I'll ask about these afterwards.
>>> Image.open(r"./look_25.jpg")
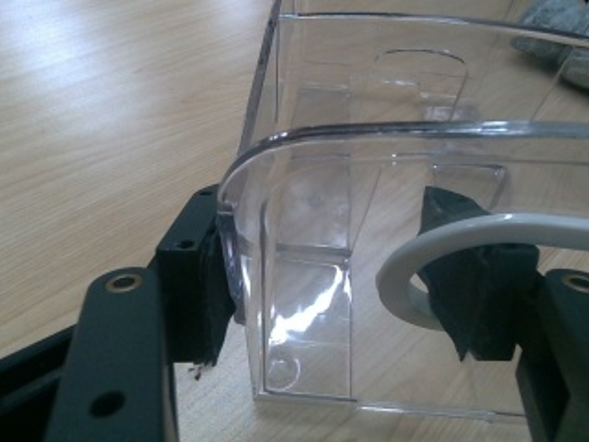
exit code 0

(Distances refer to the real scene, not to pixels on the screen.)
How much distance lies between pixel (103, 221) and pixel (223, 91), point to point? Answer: 0.138 m.
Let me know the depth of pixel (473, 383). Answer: 0.176 m.
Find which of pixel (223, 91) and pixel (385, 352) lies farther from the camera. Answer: Pixel (223, 91).
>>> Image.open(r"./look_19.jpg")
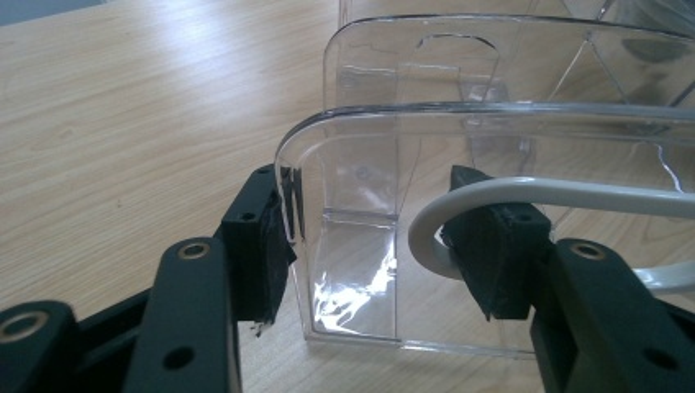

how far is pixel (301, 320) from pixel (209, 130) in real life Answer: 0.164 m.
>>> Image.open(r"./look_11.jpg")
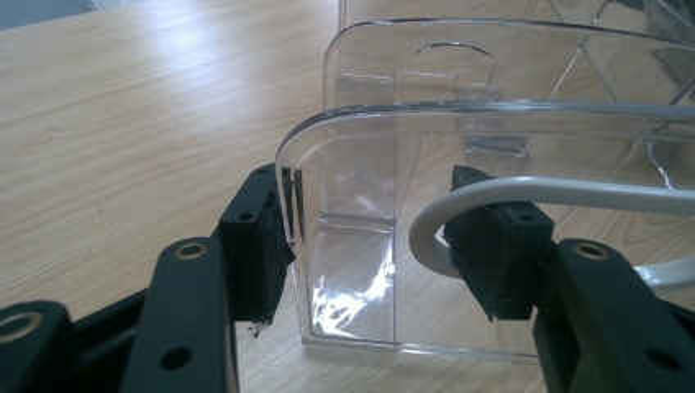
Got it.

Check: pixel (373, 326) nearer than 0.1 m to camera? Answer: No.
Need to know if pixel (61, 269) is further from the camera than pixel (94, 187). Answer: No.
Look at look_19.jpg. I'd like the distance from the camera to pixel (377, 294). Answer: 0.193 m.
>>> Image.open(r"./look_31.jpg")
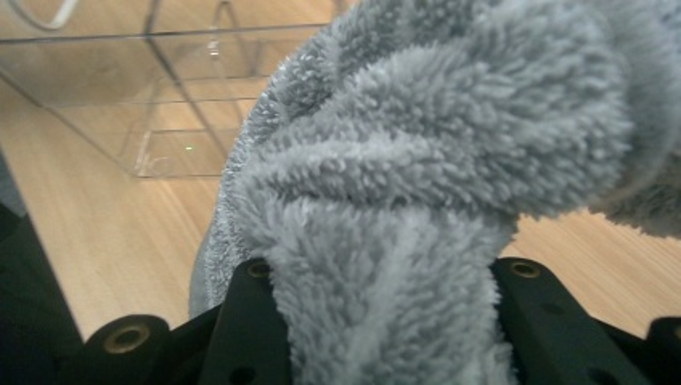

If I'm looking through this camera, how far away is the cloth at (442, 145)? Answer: 0.063 m.
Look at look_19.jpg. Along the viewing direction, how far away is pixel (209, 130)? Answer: 0.269 m.
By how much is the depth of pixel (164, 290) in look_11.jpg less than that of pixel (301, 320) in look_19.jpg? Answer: 0.121 m.
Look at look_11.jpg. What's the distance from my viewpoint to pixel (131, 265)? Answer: 0.200 m.
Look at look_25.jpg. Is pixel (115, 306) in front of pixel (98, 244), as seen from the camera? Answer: Yes.
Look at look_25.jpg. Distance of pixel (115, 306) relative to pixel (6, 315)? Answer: 0.159 m.
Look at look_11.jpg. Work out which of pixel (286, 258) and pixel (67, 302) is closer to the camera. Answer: Pixel (286, 258).
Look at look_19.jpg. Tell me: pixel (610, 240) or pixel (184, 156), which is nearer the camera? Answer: Pixel (610, 240).
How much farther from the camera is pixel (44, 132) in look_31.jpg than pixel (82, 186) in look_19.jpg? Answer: 0.049 m.
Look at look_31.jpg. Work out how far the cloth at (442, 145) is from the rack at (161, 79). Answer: 0.311 m.
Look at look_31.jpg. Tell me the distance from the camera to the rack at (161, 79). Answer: 0.304 m.
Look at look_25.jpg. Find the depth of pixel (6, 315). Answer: 0.186 m.
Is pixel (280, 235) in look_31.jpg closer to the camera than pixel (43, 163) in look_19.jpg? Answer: Yes.
